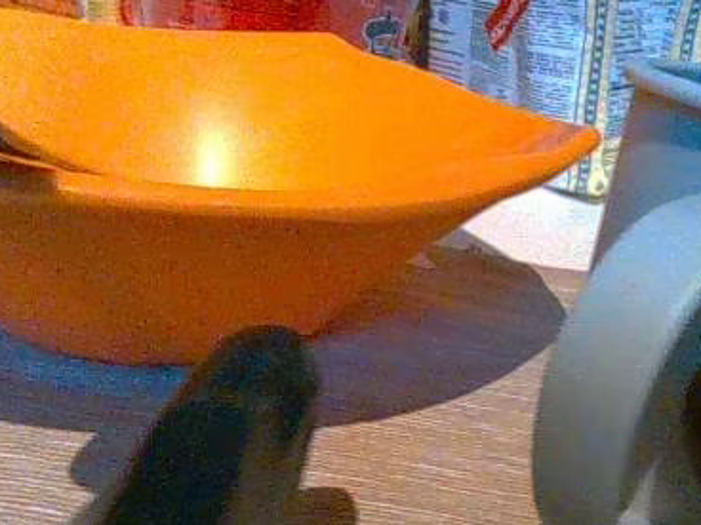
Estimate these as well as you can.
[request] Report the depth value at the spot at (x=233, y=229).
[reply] 11.8 centimetres
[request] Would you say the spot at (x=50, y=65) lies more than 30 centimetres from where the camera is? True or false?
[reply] false
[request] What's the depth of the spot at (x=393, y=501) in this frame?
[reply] 13.7 centimetres
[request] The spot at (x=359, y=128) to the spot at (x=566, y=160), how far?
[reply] 11.1 centimetres
